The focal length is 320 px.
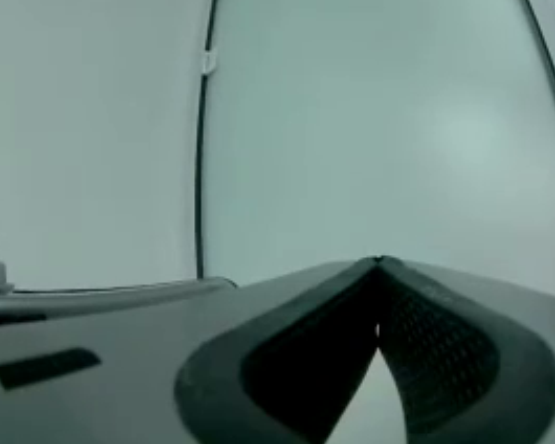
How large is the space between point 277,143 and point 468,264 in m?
0.44

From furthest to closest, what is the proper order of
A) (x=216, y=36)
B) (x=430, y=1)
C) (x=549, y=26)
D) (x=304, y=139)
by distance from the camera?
1. (x=216, y=36)
2. (x=304, y=139)
3. (x=430, y=1)
4. (x=549, y=26)

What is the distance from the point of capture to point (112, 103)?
3.510ft

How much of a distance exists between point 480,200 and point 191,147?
0.83 m

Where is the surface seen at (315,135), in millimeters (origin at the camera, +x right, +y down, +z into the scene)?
(65, -156, 572)

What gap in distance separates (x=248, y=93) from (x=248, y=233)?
0.34 m

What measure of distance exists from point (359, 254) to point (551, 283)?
0.923ft

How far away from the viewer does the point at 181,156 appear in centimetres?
101.4

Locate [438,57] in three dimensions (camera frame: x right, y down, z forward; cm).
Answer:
(21.9, -22.1, 35.8)

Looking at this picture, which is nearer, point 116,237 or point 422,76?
point 422,76

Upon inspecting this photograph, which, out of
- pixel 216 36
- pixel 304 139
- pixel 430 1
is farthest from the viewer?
pixel 216 36

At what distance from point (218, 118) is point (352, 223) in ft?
1.80

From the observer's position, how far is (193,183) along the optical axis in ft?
3.15

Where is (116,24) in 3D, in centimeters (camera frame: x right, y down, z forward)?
(-65.7, -66.9, 104.7)

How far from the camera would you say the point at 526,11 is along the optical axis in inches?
9.68

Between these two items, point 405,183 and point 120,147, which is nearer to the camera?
point 405,183

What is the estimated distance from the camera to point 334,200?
54.3cm

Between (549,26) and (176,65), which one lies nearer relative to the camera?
(549,26)

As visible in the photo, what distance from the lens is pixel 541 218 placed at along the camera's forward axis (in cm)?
28.6

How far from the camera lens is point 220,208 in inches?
34.14

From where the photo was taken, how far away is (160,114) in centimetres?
117.4

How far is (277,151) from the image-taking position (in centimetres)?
66.6

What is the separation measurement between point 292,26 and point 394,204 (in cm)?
46.8
